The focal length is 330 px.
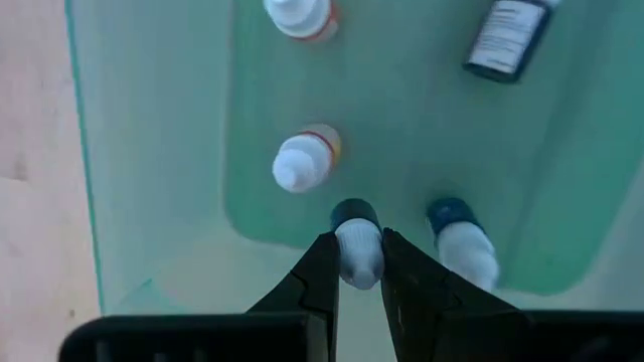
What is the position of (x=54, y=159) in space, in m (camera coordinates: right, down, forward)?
(-0.139, -0.013, 0.167)

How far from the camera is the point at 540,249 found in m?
0.148

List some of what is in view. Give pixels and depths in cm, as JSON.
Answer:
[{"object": "blue bottle", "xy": [354, 213], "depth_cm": 11.5}]

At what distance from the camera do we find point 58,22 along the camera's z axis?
0.142 metres

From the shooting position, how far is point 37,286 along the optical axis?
0.199 meters

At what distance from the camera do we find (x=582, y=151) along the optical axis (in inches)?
5.17

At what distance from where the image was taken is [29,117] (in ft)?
0.525

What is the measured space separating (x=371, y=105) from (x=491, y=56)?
0.048m

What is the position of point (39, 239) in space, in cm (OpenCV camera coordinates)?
(-16.5, 3.2, 18.6)

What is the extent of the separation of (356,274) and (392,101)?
7.6 centimetres

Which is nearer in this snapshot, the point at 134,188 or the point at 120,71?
the point at 120,71

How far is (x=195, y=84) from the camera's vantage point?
0.471 feet

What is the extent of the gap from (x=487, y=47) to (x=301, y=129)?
3.02 inches

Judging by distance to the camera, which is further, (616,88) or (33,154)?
(33,154)

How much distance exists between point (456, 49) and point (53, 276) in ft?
0.819

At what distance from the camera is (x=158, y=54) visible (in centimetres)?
14.1

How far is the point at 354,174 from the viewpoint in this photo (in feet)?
0.485

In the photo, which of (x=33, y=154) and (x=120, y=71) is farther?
(x=33, y=154)
